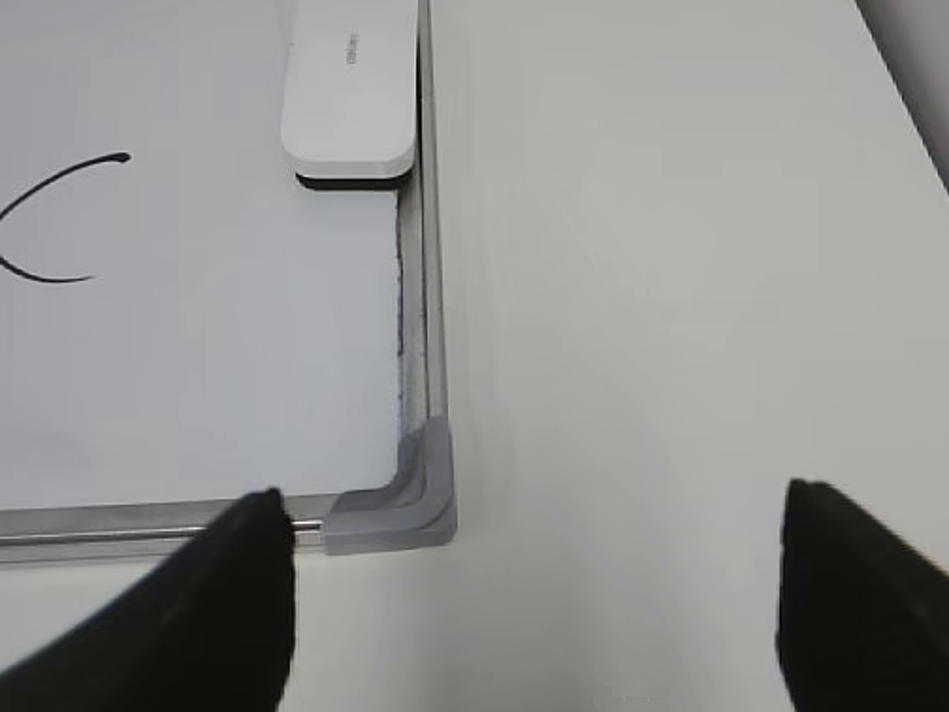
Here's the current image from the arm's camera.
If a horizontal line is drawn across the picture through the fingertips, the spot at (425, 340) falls above it.
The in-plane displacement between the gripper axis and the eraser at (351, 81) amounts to 83 millimetres to the left and 8 millimetres up.
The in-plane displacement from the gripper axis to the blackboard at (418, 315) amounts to 46 millimetres to the left and 77 millimetres down.
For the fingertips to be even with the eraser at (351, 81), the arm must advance 368 millimetres.
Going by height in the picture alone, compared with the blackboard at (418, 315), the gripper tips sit lower.
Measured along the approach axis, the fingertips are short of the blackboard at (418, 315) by 275 millimetres.
